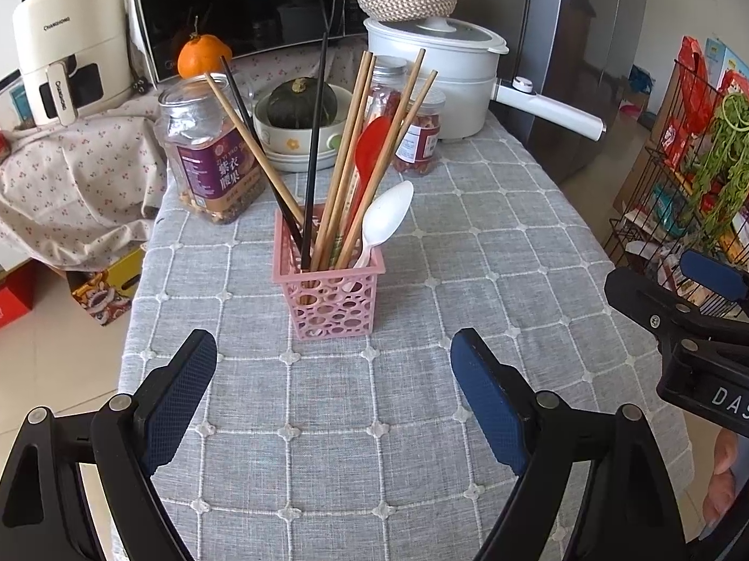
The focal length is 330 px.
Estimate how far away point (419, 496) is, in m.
0.194
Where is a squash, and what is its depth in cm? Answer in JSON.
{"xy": [300, 117], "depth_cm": 41.5}
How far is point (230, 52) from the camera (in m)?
0.414
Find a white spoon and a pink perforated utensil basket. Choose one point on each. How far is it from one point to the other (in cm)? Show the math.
White spoon: at (384, 217), depth ≈ 22.4 cm
Pink perforated utensil basket: at (328, 293), depth ≈ 24.1 cm
Difference in the image plane ≈ 6.7 cm
Depth difference = 24.1 − 22.4 = 1.7 cm
Total distance = √(difference in the image plane² + depth difference²) = √(6.7² + 1.7²) = 6.9 cm
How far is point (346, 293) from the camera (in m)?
0.244
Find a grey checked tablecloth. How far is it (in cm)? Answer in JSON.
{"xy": [453, 268], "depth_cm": 34.9}
